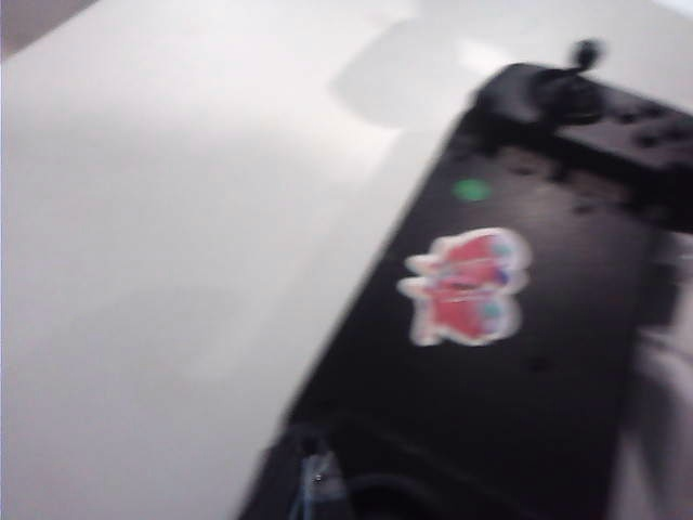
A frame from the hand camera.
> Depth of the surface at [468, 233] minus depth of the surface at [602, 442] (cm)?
Around 3.2 cm.
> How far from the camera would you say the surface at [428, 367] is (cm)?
Around 13.1 cm.
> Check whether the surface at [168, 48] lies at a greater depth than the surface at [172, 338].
Yep.
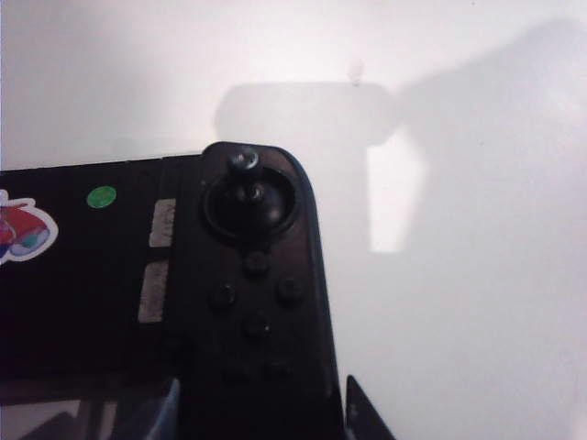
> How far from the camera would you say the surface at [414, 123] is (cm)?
Around 18.8 cm.
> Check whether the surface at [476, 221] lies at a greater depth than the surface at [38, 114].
Nope.
